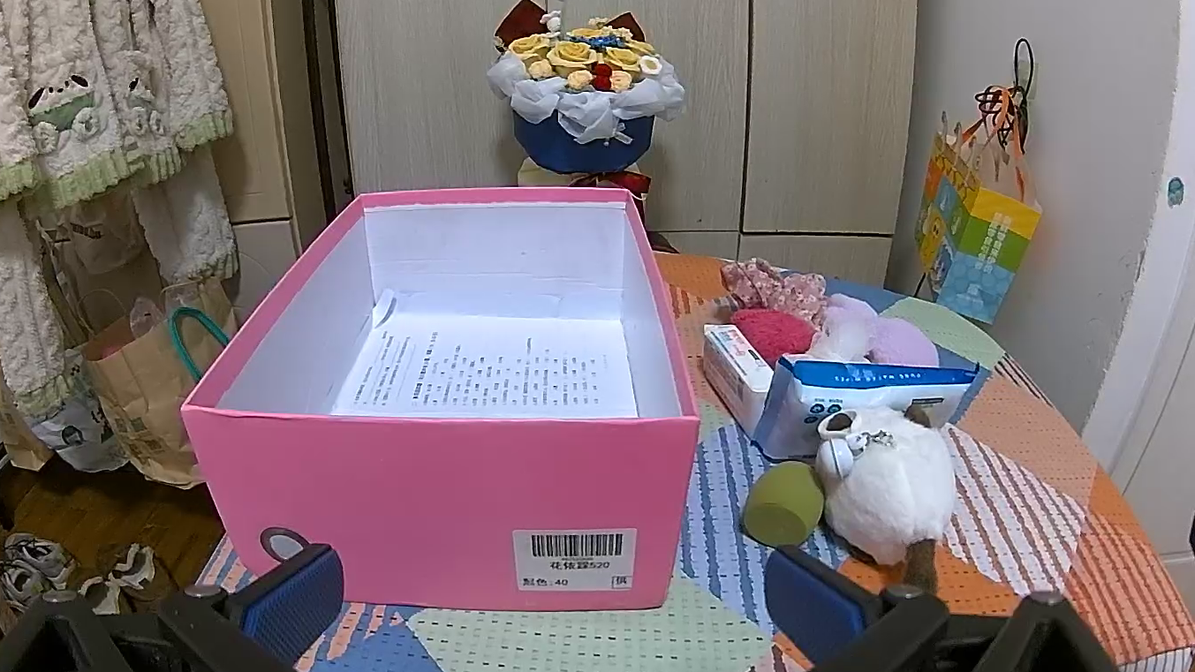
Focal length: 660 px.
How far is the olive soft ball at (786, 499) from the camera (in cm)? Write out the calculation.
Actual size ~ 4.5 cm
Edges: (770, 547), (799, 462)
Apparent size = sqrt((799 - 770)**2 + (547 - 462)**2) = 90 px
Depth = focal length * actual size / apparent size = 660 * 4.5 / 90 = 33.0 cm
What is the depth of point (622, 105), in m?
0.788
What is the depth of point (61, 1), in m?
0.626
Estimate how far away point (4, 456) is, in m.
1.175
